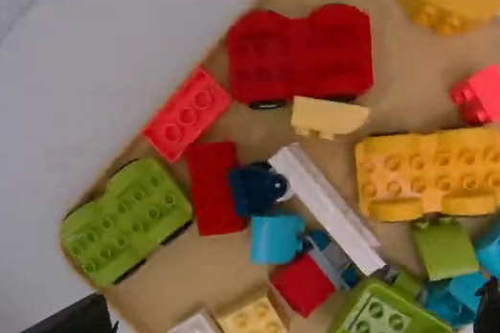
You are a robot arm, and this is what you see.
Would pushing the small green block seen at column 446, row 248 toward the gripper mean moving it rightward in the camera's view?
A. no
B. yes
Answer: A
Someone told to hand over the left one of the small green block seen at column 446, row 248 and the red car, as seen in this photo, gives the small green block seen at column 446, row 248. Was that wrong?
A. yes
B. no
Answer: A
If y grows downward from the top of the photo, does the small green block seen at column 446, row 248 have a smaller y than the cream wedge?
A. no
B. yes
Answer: A
